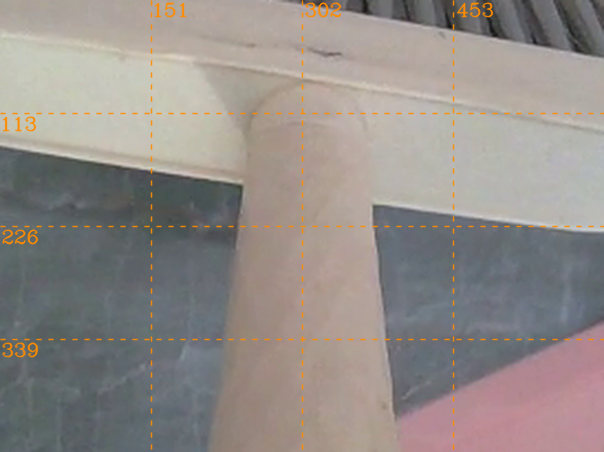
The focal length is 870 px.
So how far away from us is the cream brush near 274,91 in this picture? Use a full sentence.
The cream brush near 274,91 is at a depth of 5.8 inches.
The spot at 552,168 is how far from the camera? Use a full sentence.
The camera sees the spot at 552,168 at a depth of 6.2 inches.
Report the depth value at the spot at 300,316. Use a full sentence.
The estimated depth of the spot at 300,316 from the camera is 4.0 inches.
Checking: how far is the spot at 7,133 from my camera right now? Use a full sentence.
The distance between the lens and the spot at 7,133 is 6.1 inches.
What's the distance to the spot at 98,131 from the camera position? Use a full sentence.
From the viewpoint of this photo, the spot at 98,131 is 6.0 inches away.
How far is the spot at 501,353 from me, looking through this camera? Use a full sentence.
Along the camera's viewing axis, the spot at 501,353 is 10.6 inches out.
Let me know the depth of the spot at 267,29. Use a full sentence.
Measured from the camera, the spot at 267,29 is 6.0 inches away.
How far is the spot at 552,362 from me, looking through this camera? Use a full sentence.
The range from the camera to the spot at 552,362 is 10.8 inches.
